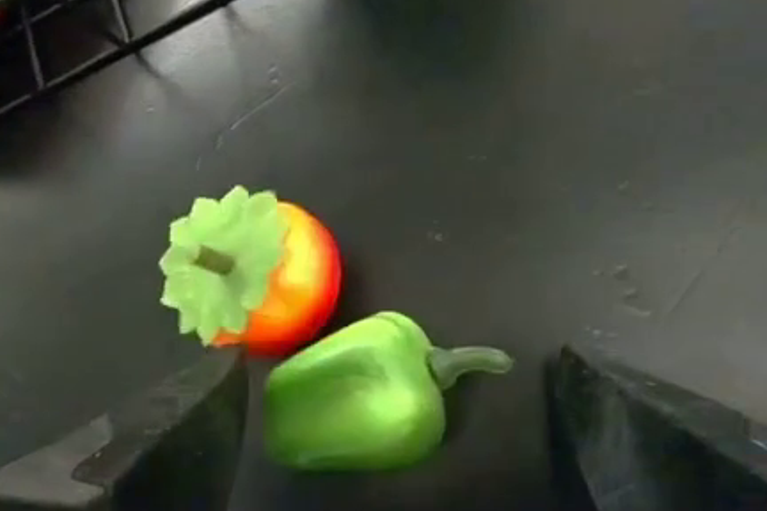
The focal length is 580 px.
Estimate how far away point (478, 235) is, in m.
0.126
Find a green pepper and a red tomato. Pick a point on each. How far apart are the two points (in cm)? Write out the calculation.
Green pepper: pixel (357, 396), depth ~ 9.8 cm
Red tomato: pixel (286, 281), depth ~ 10.6 cm
Gap in the image plane ~ 2.3 cm
Depth gap = 10.6 - 9.8 = 0.8 cm
Total distance = sqrt(gap in the image plane**2 + depth gap**2) = sqrt(2.3**2 + 0.8**2) = 2.4 cm
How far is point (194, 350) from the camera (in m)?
0.135
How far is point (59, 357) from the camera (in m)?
0.143
